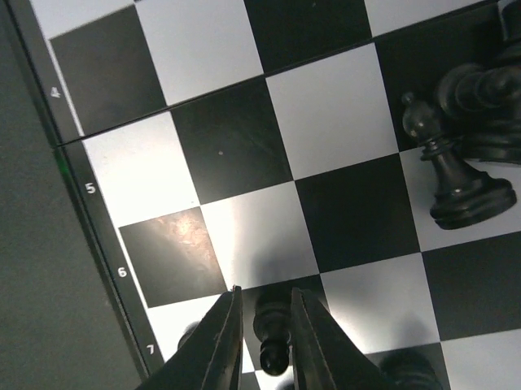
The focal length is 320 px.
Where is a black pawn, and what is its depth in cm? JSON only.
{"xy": [272, 314], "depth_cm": 10.7}
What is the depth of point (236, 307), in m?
0.08
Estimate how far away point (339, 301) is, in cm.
10.4
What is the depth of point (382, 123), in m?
0.09
